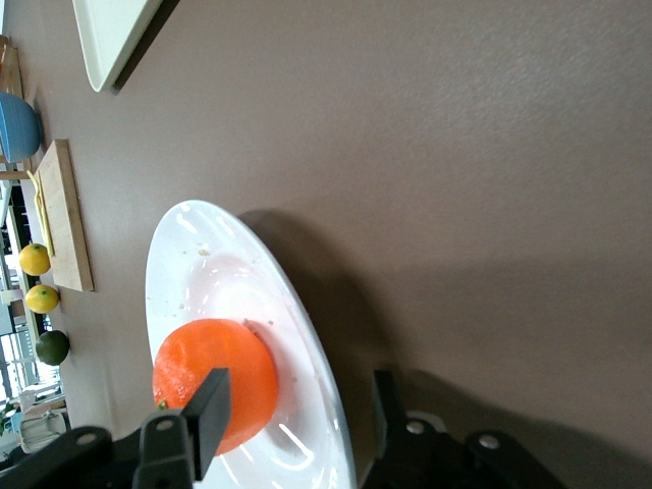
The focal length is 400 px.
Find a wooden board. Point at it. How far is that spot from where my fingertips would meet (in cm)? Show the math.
Where the fingertips would meet: pixel (302, 389), depth ≈ 16.4 cm
Wooden board: pixel (71, 267), depth ≈ 66.8 cm
Ahead = object depth − fingertip depth = 66.8 − 16.4 = 50.4 cm
Right of the fingertips ≈ -42.8 cm
Down from the fingertips ≈ -2.3 cm
Total distance = √(ahead² + right² + down²) = √(50.4² + (-42.8)² + (-2.3)²) = 66.2 cm
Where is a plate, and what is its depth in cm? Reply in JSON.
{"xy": [211, 269], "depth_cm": 24.5}
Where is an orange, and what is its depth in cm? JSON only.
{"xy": [202, 345], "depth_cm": 20.1}
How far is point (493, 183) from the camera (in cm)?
12.5
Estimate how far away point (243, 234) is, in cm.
17.9
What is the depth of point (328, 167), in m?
0.180
